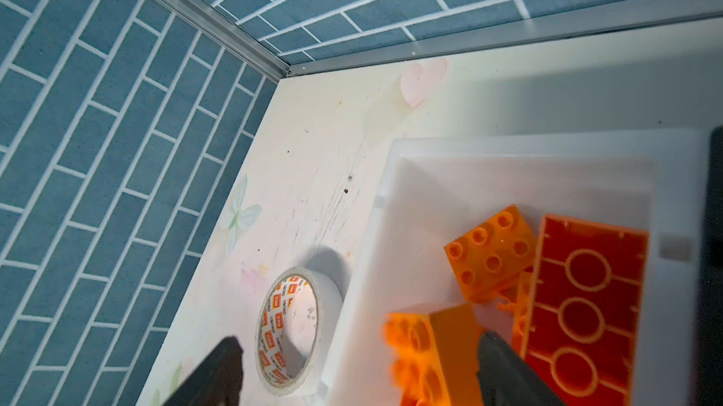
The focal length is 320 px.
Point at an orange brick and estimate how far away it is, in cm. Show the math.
Location: (488, 256)
Edge pixels: (457, 280), (532, 233)
Apparent size = sqrt((532 - 457)**2 + (280 - 233)**2) = 89 px
True size ~ 4.6 cm
Depth = focal length * true size / apparent size = 320 * 4.6 / 89 = 16.5 cm
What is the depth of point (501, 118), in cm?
23.9
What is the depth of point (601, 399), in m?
0.109
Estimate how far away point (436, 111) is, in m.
0.284
